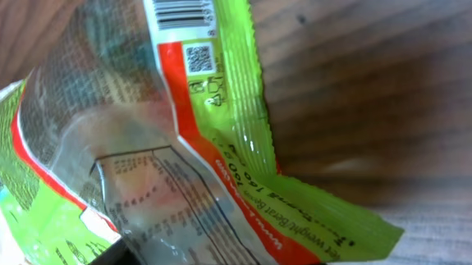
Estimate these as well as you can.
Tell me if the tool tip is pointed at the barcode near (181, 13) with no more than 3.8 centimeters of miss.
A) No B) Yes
A
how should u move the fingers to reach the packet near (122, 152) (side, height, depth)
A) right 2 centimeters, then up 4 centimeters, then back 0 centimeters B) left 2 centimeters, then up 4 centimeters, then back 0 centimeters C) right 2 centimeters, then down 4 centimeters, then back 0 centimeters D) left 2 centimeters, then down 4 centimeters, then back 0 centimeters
B
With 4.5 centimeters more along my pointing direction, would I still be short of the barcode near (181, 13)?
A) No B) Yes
A
